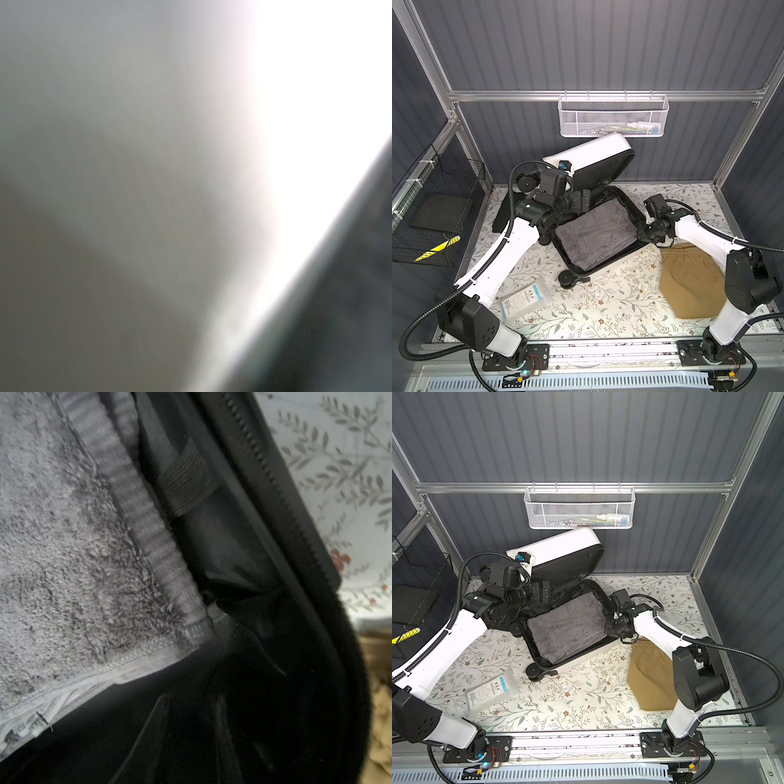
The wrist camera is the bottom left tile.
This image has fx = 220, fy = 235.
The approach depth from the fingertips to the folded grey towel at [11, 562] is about 5 centimeters.
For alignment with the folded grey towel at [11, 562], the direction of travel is left.
